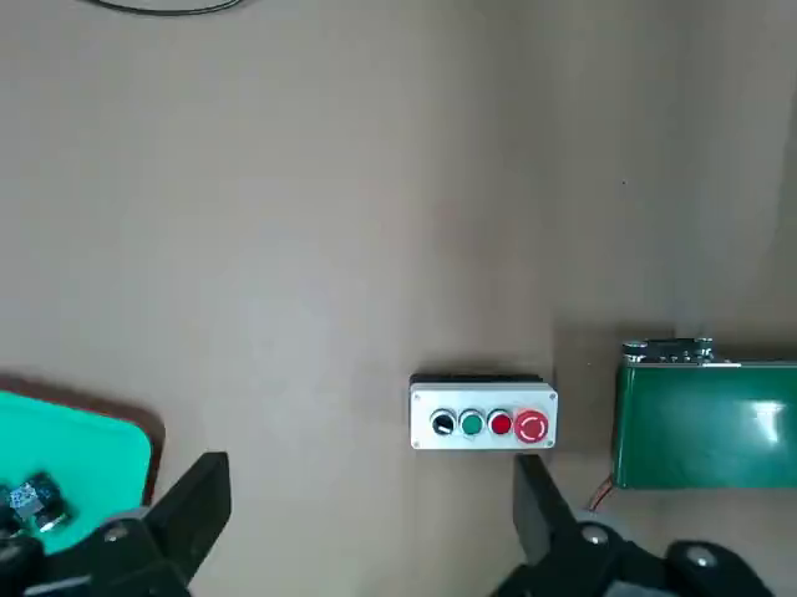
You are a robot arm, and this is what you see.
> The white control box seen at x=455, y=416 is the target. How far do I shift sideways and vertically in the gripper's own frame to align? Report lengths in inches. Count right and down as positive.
[+2.5, +5.0]
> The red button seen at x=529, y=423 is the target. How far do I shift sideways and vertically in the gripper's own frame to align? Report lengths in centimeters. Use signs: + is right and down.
[+14.8, +13.2]
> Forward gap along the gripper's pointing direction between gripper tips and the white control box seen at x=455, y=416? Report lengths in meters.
0.390
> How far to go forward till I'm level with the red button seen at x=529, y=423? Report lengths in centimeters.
37.9
